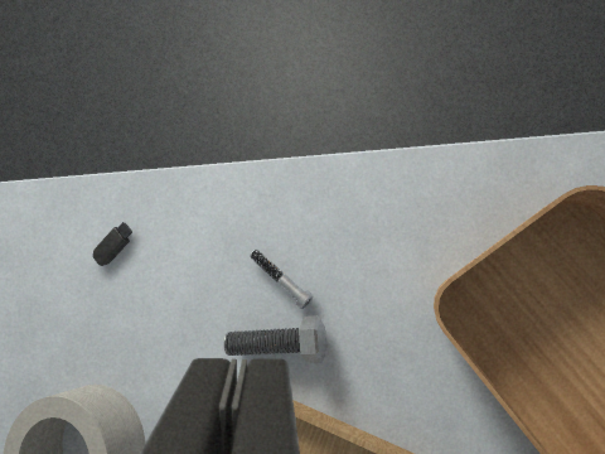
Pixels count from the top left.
Query: How far would I have to move to get from the plug at (x=112, y=245) to the bin at (x=582, y=328) in a straight line?
Result: About 15.4 in
Query: Can you measure pixel (x=153, y=305) to the bolt at (x=282, y=279)?
Result: About 5.3 in
Query: distance pixel (x=513, y=198) and pixel (x=153, y=405)
Result: About 13.7 in
Query: Quick one: depth of the bin at (x=582, y=328)?
Result: About 12.0 in
Query: the bolt at (x=282, y=279) or pixel (x=221, y=40) nearer to camera
Result: The bolt at (x=282, y=279)
